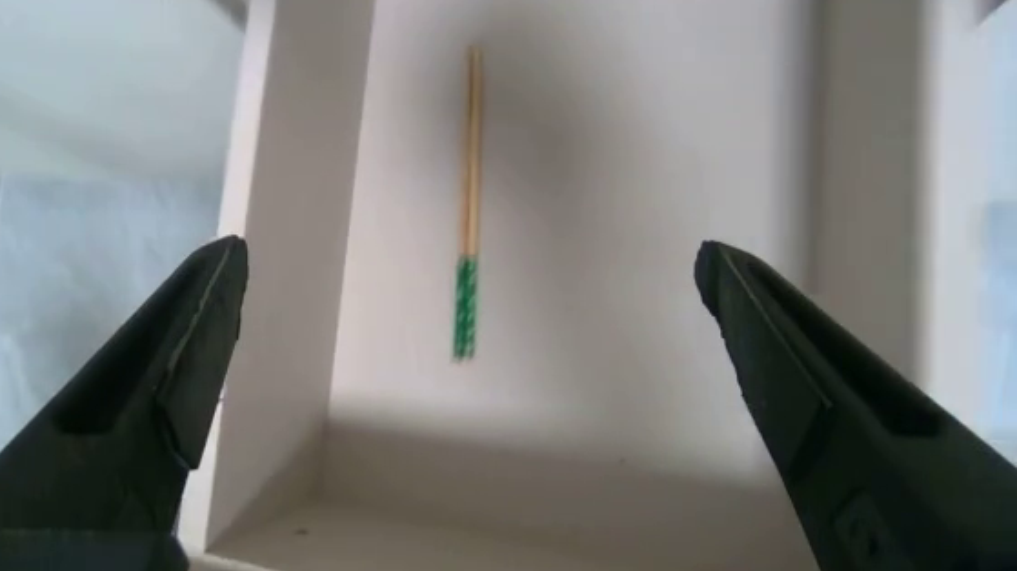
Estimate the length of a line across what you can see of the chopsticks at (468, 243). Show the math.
Physical span ≈ 22.6 cm
Edge pixels: (463, 361), (478, 50)
Apparent span = √((478 − 463)² + (361 − 50)²) = 311 px
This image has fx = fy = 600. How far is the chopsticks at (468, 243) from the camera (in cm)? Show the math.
Distance from the camera = focal length × physical span / apparent span = 600 × 22.6 / 311 = 43.6 cm
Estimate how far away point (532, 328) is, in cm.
41.6
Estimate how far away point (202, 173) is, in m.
0.803
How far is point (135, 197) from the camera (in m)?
1.001
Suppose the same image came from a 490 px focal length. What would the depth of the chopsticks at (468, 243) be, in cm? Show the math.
Distance from the camera = focal length × physical span / apparent span = 490 × 22.6 / 311 = 35.6 cm
